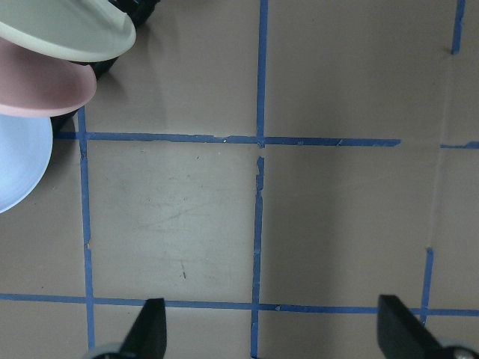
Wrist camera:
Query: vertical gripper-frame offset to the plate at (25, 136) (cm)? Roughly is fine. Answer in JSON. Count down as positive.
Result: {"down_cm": -8}
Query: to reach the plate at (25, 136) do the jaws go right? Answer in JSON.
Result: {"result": false}
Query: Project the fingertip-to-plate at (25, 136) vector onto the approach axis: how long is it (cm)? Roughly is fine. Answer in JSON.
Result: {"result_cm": 30}
